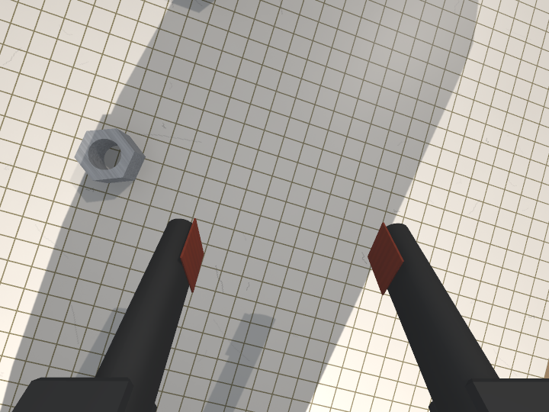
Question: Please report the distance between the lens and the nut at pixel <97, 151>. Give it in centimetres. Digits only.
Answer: 16.5

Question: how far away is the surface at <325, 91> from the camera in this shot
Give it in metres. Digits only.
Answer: 0.189

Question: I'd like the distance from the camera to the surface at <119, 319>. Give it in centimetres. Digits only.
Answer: 17.3

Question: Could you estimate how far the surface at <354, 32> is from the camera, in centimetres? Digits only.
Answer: 19.2

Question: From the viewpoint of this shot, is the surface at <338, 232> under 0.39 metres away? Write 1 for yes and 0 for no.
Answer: 1

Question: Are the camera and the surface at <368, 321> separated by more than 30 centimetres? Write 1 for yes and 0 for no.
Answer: 0

